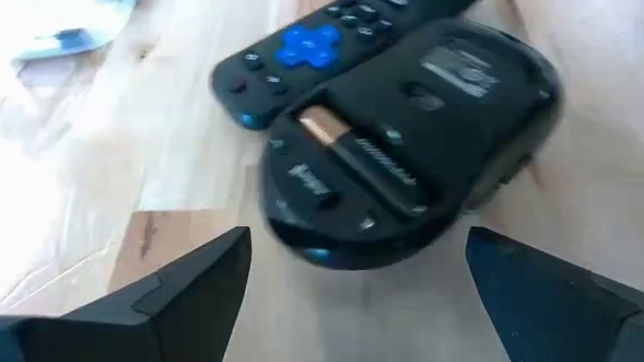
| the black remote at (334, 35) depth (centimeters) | 15.6 |
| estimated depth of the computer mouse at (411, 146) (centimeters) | 9.8 |
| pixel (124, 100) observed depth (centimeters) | 17.4 |
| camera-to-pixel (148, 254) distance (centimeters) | 13.2 |
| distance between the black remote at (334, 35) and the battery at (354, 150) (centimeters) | 7.8 |
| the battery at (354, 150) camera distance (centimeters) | 10.1 |
